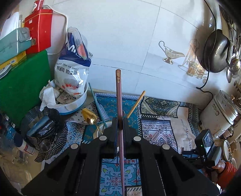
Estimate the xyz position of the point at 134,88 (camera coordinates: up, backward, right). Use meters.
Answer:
(0.040, -0.435, 0.064)

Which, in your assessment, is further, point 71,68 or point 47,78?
point 47,78

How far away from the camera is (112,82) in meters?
0.417

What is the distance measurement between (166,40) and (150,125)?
14.63 inches

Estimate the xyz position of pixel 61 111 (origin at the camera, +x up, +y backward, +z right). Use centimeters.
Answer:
(-5.1, -27.8, -21.2)

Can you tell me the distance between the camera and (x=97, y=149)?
65 millimetres

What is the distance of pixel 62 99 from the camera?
0.316 meters

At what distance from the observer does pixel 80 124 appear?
33.8cm

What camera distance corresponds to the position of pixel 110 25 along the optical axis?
0.257 metres

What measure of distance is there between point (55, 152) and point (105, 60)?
1.249ft

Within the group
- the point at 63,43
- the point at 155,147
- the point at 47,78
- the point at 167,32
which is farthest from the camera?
the point at 47,78

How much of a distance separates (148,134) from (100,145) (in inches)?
13.64

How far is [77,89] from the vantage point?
0.989 ft

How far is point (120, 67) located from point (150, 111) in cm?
27.3

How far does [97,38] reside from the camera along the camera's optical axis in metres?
0.289

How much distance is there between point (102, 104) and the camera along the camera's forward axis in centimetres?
44.0

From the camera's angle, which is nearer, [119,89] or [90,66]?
[119,89]
